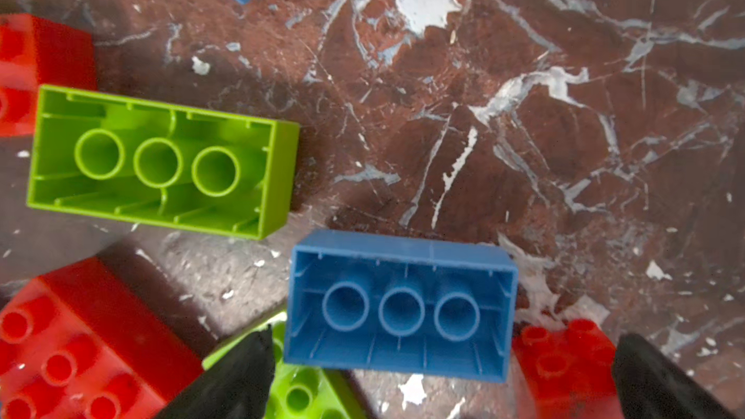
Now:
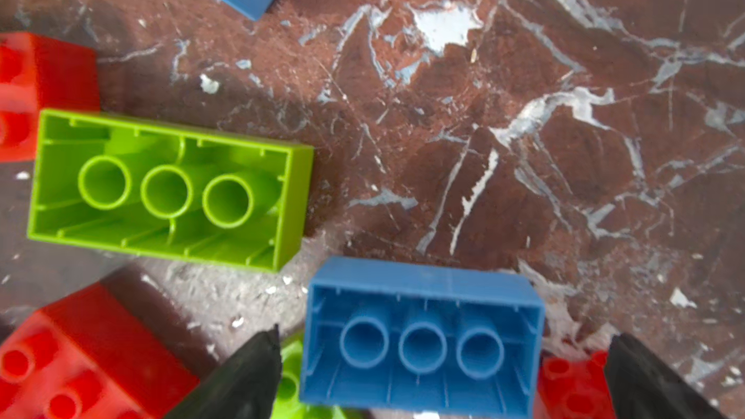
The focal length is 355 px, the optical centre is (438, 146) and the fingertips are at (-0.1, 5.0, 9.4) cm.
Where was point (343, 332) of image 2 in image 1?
[326, 297]
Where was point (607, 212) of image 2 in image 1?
[584, 187]
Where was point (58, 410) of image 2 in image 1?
[54, 371]
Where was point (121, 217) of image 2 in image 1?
[115, 191]
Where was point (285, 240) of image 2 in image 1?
[270, 207]
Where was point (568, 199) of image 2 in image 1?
[545, 174]
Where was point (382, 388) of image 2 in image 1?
[364, 351]
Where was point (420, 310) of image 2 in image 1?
[401, 277]
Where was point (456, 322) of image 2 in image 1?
[436, 289]
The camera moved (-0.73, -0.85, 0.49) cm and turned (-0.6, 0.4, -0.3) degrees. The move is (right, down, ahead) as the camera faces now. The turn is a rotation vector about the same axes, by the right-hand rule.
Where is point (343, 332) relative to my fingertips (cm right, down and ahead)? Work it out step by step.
Same point in image 1: (326, 297)
Lens distortion: small
Without the rotation = (326, 297) rotated by (0.6, -0.4, 0.3) degrees = (323, 292)
Shift in y = 292 - 332 = -40 px
Pixels from centre = 292 - 146 = 146 px
Depth = (focal length × move down - pixels from centre × move ahead) / shift = (355 × (-0.85) - 146 × 0.49) / (-40) = (-301.75 - 71.54) / (-40) = -373.29 / (-40) = 9.3 cm
Right of the camera ≈ -2.5 cm
Down from the camera ≈ 4.6 cm
From the fingertips = (right, down, depth) - fingertips = (-2.5, 4.6, 9.3) - (-0.1, 5.0, 9.4) = (-2.4, -0.4, -0.1) cm
Between the fingers? maybe
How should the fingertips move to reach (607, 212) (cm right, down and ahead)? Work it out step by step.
Same point in image 1: (584, 187)
Lens distortion: small
Without the rotation = (584, 187) rotated by (0.6, -0.4, 0.3) degrees = (581, 184)
Shift in y = 184 - 212 = -28 px
Pixels from centre = 184 - 146 = 38 px
Depth = (focal length × move down - pixels from centre × move ahead) / shift = (355 × (-0.85) - 38 × 0.49) / (-28) = (-301.75 - 18.62) / (-28) = -320.37 / (-28) = 11.4 cm
Right of the camera = (x - centre x) × depth / focal length = (607 - 438) × 11.4 / 355 = 5.4 cm
Down from the camera = (y - centre y) × depth / focal length = (212 - 146) × 11.4 / 355 = 2.1 cm
From the fingertips = (right, down, depth) - fingertips = (5.4, 2.1, 11.4) - (-0.1, 5.0, 9.4) = (5.5, -2.9, 2.0) cm
Between the fingers? no
